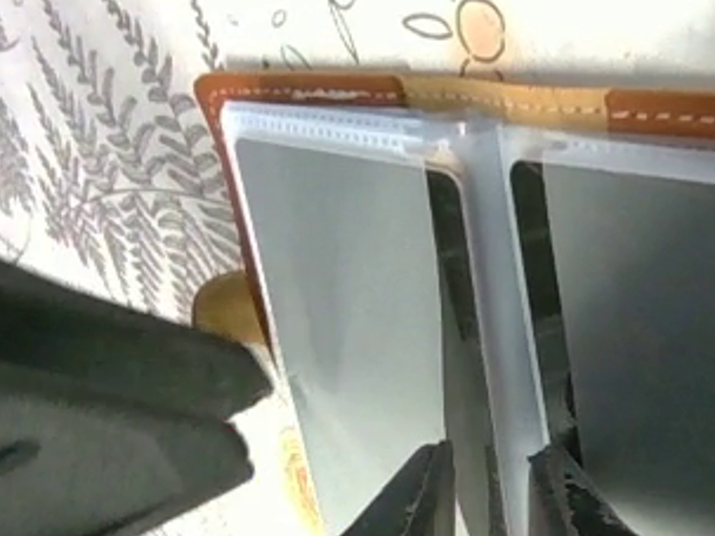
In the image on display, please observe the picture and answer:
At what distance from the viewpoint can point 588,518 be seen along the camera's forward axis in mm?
106

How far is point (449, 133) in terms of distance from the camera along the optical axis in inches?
5.58

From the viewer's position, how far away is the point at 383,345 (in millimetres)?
172

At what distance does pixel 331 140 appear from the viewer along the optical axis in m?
0.16

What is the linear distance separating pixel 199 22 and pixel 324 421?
0.264 ft

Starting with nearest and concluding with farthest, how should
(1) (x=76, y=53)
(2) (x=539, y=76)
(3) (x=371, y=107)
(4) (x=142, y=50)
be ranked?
1. (2) (x=539, y=76)
2. (3) (x=371, y=107)
3. (4) (x=142, y=50)
4. (1) (x=76, y=53)

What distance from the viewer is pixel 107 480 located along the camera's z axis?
0.605 feet

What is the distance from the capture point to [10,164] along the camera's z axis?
0.33 m

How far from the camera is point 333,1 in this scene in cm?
16.8

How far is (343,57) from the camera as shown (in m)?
0.17

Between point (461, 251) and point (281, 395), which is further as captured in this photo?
point (281, 395)

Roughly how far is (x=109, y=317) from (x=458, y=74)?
0.09m

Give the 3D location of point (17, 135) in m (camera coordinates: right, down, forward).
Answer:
(-0.098, -0.038, 0.317)

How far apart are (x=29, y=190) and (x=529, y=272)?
224 millimetres

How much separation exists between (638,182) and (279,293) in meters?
0.09

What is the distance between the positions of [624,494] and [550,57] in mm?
61

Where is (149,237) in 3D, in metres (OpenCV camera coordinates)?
(-0.051, -0.007, 0.266)

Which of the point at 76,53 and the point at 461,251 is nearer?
the point at 461,251

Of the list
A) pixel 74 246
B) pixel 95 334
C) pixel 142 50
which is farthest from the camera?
pixel 74 246

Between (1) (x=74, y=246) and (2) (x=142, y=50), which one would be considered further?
(1) (x=74, y=246)

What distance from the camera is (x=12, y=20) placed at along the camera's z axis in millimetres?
284

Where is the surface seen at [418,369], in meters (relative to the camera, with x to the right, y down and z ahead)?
(0.010, 0.017, 0.167)

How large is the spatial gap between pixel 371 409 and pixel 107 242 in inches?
5.12
